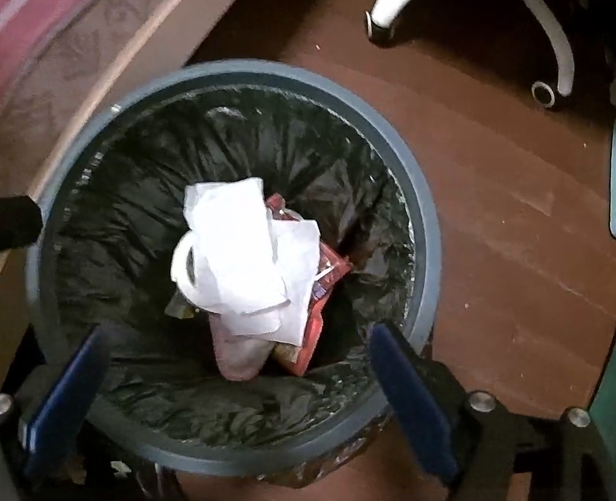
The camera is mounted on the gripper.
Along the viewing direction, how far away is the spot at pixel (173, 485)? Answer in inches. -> Approximately 17.2 inches.
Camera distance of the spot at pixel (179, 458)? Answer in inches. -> Approximately 7.5 inches.
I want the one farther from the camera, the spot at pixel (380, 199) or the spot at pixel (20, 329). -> The spot at pixel (20, 329).
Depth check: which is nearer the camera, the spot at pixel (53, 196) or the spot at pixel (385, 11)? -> The spot at pixel (53, 196).
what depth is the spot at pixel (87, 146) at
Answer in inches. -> Approximately 9.4 inches.
